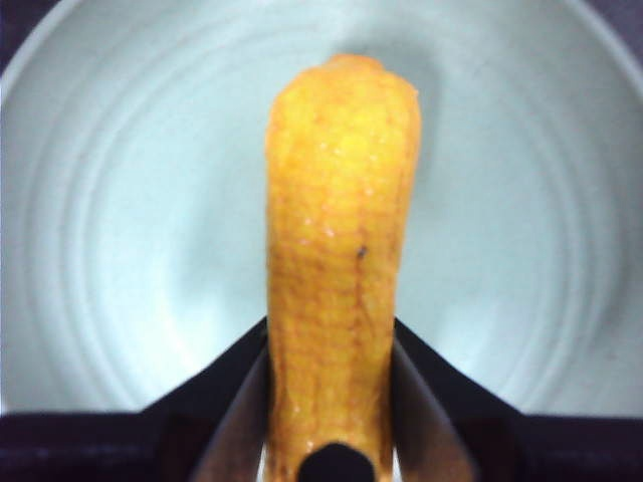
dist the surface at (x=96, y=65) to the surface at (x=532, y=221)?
139 millimetres

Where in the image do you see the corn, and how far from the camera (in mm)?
(x=341, y=262), 94 millimetres

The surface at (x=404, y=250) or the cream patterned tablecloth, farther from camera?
cream patterned tablecloth not visible

